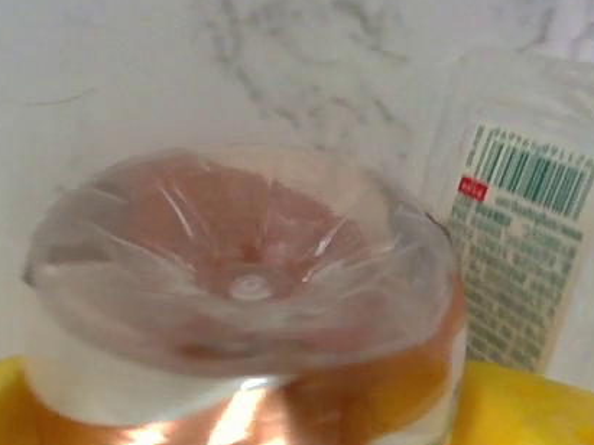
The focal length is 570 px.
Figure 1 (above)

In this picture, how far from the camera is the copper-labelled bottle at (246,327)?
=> Somewhere near 75 millimeters.
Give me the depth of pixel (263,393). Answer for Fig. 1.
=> I'd say 69 millimeters.
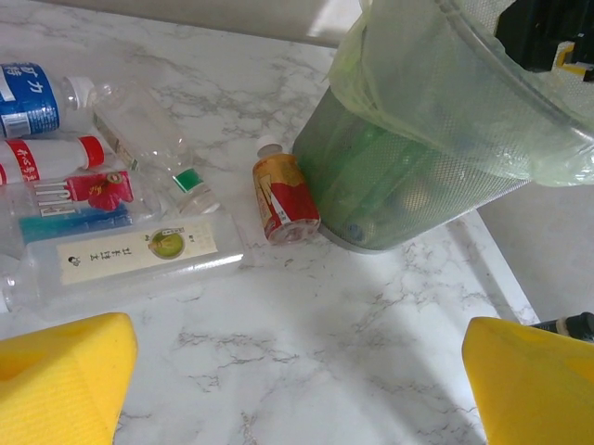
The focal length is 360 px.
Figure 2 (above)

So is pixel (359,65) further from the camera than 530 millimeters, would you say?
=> No
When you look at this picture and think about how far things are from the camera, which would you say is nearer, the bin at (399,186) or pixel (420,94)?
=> That would be pixel (420,94).
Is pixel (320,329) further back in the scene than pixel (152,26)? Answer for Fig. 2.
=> No
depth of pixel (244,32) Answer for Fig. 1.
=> Around 102 millimeters.
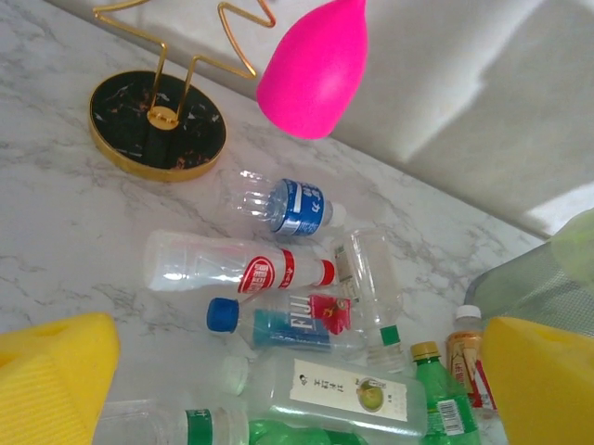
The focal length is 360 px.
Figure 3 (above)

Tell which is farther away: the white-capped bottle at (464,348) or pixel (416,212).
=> Pixel (416,212) is further.
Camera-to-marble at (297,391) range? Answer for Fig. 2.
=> It's 364 millimeters away.
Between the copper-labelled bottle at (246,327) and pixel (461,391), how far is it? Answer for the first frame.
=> roughly 37 millimeters
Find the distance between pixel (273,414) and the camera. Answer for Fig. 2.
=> Looks like 344 millimeters.
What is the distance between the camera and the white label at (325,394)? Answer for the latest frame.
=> The white label at (325,394) sits about 317 millimeters away.
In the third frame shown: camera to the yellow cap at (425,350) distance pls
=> It's about 414 millimeters away.
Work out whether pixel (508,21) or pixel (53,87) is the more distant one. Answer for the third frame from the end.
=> The farther one is pixel (508,21).
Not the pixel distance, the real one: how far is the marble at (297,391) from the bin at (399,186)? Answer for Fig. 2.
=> Somewhere around 230 millimeters.
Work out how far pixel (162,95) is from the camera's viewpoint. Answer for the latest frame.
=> It's 441 millimeters away.
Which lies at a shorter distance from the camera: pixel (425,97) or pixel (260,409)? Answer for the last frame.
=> The nearer one is pixel (260,409).
